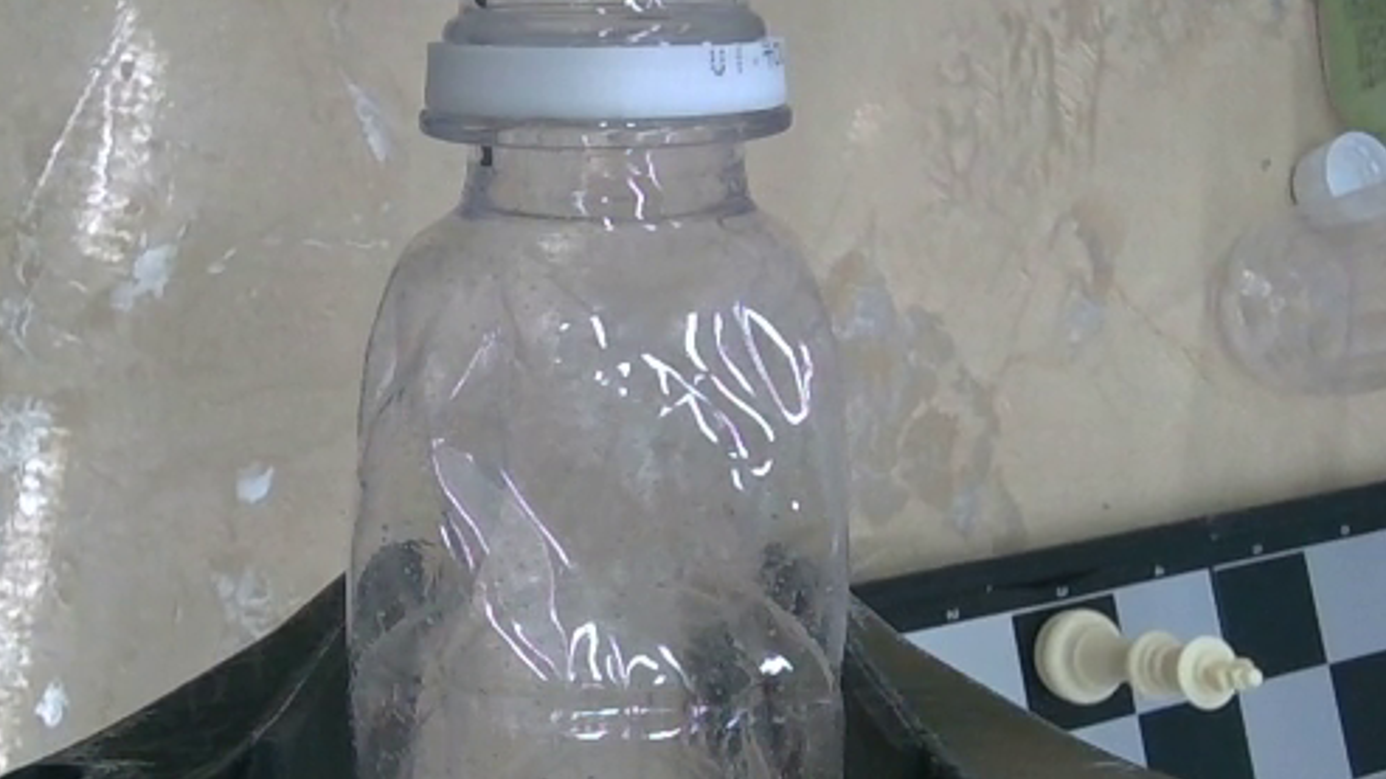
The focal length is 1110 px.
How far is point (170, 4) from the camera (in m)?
0.286
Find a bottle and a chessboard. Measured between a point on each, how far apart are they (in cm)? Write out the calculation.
Bottle: pixel (1348, 296), depth ≈ 37.0 cm
Chessboard: pixel (1348, 591), depth ≈ 34.0 cm
Gap in the image plane ≈ 9.8 cm
Depth gap = 37.0 − 34.0 = 3.0 cm
Total distance = √(gap in the image plane² + depth gap²) = √(9.8² + 3.0²) = 10.2 cm
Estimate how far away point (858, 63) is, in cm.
33.8
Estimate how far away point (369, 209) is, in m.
0.294
